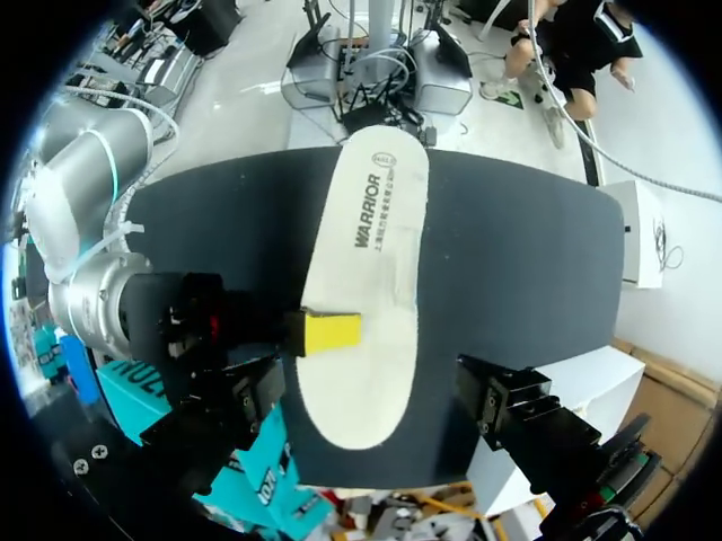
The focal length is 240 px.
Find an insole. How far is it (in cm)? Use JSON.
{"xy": [364, 262], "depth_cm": 15.5}
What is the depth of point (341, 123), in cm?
89.0
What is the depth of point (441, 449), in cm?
37.5
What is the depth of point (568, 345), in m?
0.349
